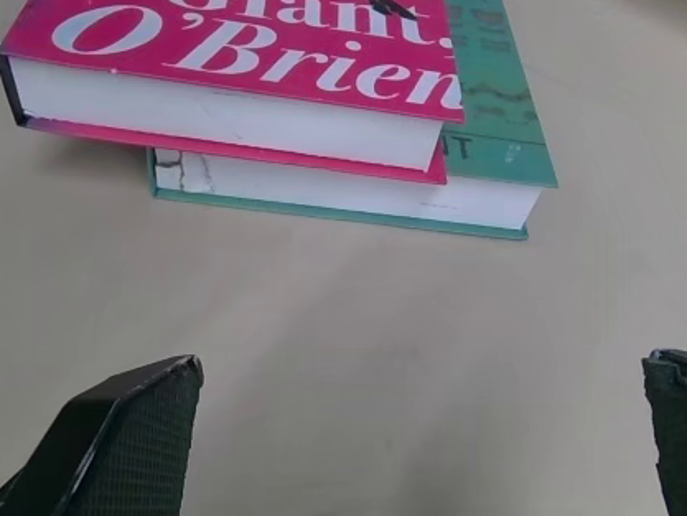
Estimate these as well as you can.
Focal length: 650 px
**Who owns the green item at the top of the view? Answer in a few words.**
Can't tell from the photo.

**Which is nearest the camera out of the teal book at column 496, row 94 and the point at column 88, row 318?**
The point at column 88, row 318.

**For the point at column 122, row 500 and the point at column 315, row 366, whose distance to the camera is larger?**
The point at column 315, row 366.

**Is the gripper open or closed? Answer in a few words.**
It's open.

**Distance from the point at column 668, row 492 to the teal book at column 496, row 94? (in centimeters) A rough figure will do. Write numbers in words.**
Twenty-five centimetres.

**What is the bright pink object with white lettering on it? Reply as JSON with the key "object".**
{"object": "book"}

